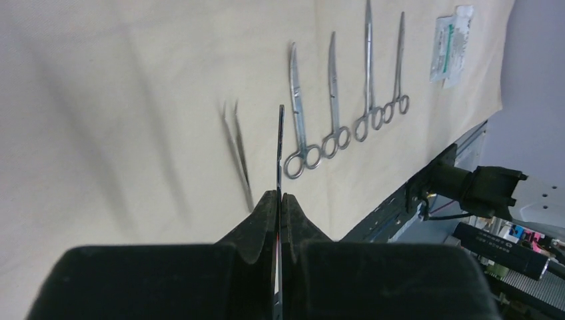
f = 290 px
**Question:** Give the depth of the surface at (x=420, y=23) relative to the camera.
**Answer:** 38.7 cm

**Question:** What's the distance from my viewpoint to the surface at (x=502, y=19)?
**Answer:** 58.4 cm

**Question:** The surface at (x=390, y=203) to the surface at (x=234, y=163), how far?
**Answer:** 34.0 cm

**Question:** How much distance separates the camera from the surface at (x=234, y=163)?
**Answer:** 25.5 cm

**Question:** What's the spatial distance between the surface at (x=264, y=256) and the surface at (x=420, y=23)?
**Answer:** 42.9 cm

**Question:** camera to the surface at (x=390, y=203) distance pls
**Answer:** 49.6 cm

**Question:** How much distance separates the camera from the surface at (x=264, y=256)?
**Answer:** 6.6 cm

